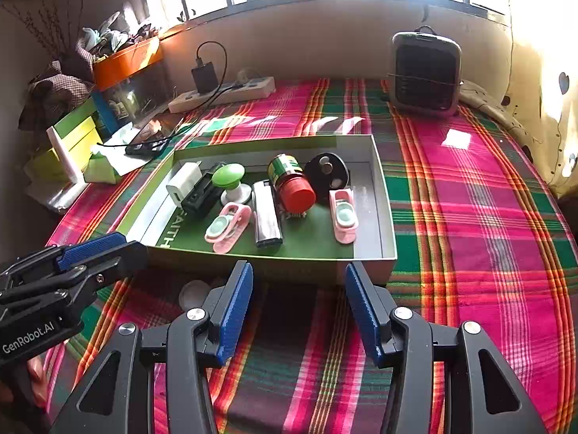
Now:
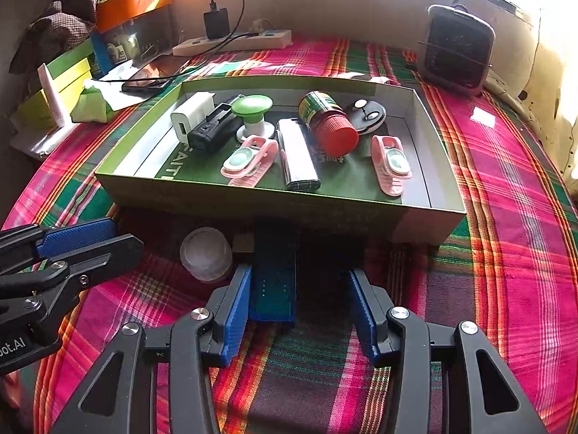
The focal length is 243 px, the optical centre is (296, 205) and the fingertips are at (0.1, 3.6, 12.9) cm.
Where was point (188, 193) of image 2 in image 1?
[181, 257]
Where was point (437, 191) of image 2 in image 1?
[384, 236]
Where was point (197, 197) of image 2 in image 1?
[187, 260]
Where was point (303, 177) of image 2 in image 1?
[269, 236]
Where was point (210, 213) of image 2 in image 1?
[199, 270]
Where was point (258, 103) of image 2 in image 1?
[233, 174]
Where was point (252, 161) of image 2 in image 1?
[228, 226]
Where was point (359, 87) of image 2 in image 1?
[323, 142]
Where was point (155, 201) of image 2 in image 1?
[159, 261]
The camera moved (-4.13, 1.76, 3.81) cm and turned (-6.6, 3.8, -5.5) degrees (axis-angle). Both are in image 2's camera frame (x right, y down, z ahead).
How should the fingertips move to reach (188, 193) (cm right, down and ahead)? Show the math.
In image 1: (181, 257)
Lens distortion: too large to triangulate
Depth by eye ≈ 12.6 cm
Right of the camera ≈ -6.0 cm
Down from the camera ≈ -0.7 cm
Offset = (right, down, depth) - fingertips = (-6.0, -0.7, 12.6) - (0.1, 3.6, 12.9) = (-6.1, -4.3, -0.3) cm
Would the fingertips close on that exact spot? no
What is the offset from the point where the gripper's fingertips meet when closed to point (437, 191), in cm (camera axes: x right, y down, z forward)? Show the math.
In image 1: (384, 236)
Lens distortion: too large to triangulate
Depth by eye ≈ 14.4 cm
Right of the camera ≈ 9.5 cm
Down from the camera ≈ -1.0 cm
Offset = (right, down, depth) - fingertips = (9.5, -1.0, 14.4) - (0.1, 3.6, 12.9) = (9.4, -4.6, 1.5) cm
Would the fingertips close on that exact spot? no
